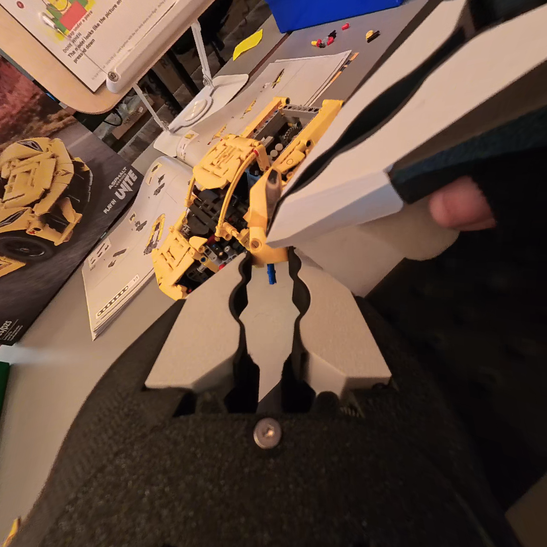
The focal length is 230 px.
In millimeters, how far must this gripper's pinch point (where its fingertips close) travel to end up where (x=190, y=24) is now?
439

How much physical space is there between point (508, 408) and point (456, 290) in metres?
0.057

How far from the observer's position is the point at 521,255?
0.391 feet

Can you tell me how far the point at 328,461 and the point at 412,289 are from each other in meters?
0.122

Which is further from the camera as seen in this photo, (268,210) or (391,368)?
(268,210)

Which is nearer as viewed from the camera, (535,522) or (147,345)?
(147,345)

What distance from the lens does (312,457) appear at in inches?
1.81

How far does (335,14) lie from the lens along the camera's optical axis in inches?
15.02

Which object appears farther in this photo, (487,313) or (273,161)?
(273,161)

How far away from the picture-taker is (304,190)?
8.9cm

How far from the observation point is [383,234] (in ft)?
0.304

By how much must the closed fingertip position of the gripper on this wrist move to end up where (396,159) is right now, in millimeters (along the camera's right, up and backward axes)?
(33, 16, 92)

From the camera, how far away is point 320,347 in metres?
0.074

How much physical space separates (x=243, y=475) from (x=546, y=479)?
144 mm

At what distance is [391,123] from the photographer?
68 millimetres

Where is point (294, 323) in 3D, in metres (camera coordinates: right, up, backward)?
(0.017, -0.040, -0.185)

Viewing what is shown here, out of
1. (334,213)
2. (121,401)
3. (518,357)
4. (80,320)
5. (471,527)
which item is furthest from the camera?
(80,320)

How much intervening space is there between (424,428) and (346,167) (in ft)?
0.246

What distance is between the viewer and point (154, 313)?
0.894 ft

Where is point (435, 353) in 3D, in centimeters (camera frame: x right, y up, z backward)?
(8.3, -4.1, -11.8)

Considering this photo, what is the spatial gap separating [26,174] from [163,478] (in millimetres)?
500

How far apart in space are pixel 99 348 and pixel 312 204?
33.6cm

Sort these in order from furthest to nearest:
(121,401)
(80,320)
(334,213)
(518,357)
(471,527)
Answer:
(80,320), (518,357), (334,213), (121,401), (471,527)

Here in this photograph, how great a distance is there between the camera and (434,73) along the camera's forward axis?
0.064 m

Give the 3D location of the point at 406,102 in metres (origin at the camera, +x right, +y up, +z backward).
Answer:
(0.039, 0.050, -0.067)

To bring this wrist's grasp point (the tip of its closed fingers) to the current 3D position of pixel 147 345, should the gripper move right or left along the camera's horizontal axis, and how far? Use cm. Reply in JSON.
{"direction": "left", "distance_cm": 4.1}

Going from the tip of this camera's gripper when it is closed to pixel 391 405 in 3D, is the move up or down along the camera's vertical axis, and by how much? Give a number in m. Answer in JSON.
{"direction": "down", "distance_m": 0.048}
